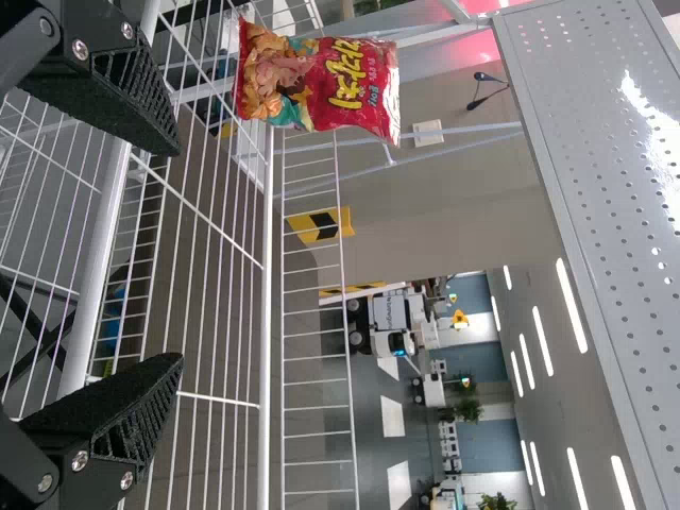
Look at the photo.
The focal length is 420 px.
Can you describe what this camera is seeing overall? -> The view is turned sideways and shows two black gripper fingers in front of white wire shelving, with a red snack bag on it and a perforated metal panel nearby. Behind the shelving is a large indoor space with rows of ceiling lights, several robots or machines and some green plants.
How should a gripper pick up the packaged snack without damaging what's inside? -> Close the fingers gently on the bag and lift it slowly, so the contents aren't crushed.
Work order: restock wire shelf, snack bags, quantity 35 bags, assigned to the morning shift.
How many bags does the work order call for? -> 35 bags
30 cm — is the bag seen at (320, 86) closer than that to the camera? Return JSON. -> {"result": false}
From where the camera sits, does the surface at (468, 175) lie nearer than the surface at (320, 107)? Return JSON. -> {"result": false}
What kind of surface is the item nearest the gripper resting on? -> It is on a white wire rack shelf.
